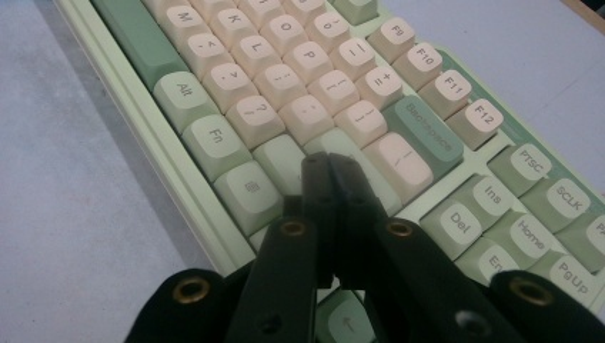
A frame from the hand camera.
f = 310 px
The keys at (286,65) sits 13.3 centimetres from the camera.
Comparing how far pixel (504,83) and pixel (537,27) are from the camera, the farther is pixel (537,27).
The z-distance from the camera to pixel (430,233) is 11.6 centimetres.
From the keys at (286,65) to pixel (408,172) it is 6.8 centimetres.
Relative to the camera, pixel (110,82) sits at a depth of 12.3 centimetres.
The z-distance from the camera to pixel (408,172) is 12.0 centimetres.
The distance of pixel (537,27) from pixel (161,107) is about 31.0 centimetres.
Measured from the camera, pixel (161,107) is 12.0 centimetres away.
